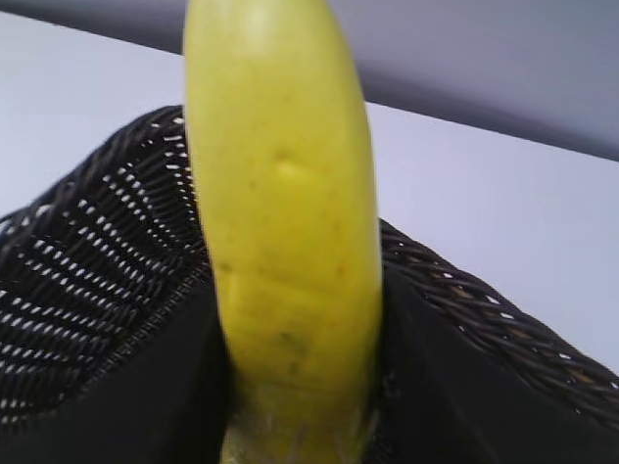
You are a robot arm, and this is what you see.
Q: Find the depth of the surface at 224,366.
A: Roughly 3.7 in.
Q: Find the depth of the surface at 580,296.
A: Roughly 10.2 in.
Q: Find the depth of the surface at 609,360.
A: Roughly 9.6 in.
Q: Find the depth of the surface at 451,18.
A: Roughly 12.7 in.
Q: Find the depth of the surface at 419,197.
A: Roughly 11.9 in.
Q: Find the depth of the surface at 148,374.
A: Roughly 3.1 in.
